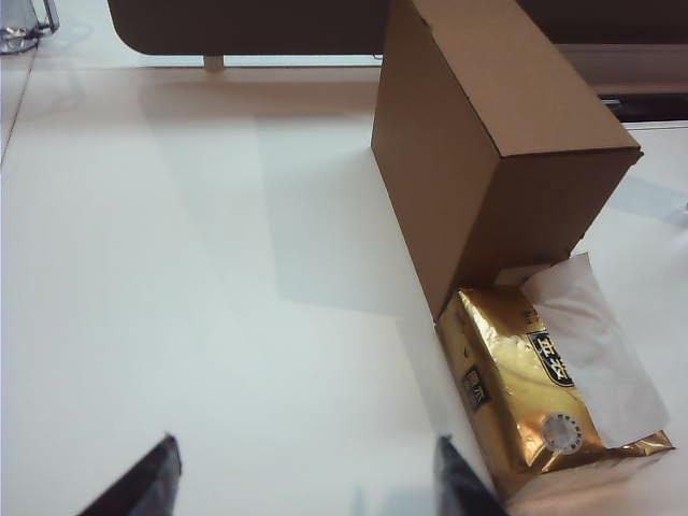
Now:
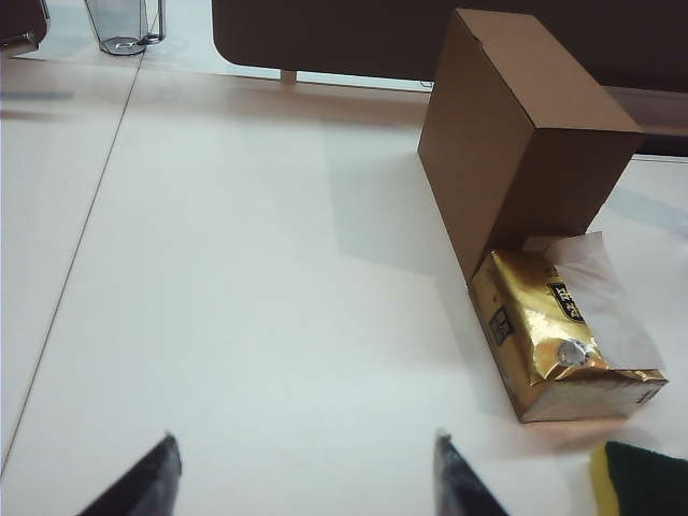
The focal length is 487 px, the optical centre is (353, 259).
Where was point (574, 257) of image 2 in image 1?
[557, 290]
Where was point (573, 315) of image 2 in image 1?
[559, 376]
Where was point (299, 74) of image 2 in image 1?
[226, 59]
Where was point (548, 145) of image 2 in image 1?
[520, 174]
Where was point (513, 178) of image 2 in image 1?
[478, 213]
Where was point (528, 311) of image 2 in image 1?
[505, 374]
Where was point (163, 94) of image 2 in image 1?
[62, 100]
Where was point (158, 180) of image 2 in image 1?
[53, 221]
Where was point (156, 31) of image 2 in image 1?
[46, 20]
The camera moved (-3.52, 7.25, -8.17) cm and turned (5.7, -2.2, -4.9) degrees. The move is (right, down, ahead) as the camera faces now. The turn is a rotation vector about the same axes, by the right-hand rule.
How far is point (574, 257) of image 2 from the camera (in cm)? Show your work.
Same point in image 1: (557, 290)
Lens distortion: small
With the camera's turn undone = (557, 290) rotated by (-5.7, 2.2, 4.9) degrees = (577, 359)
Shift in y = 359 - 257 = 102 px
Pixels from centre = 359 - 259 = 100 px
Depth = (focal length * move down - pixels from centre * move ahead) / shift = (487 * 7.25 - 100 * (-8.17)) / 102 = (3530.75 - (-817)) / 102 = 4347.75 / 102 = 42.6 cm
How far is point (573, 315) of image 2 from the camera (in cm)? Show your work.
Same point in image 1: (559, 376)
Lens distortion: small
With the camera's turn undone = (559, 376) rotated by (-5.7, 2.2, 4.9) degrees = (575, 450)
Shift in y = 450 - 315 = 135 px
Pixels from centre = 450 - 259 = 191 px
Depth = (focal length * move down - pixels from centre * move ahead) / shift = (487 * 7.25 - 191 * (-8.17)) / 135 = (3530.75 - (-1560.47)) / 135 = 5091.22 / 135 = 37.7 cm
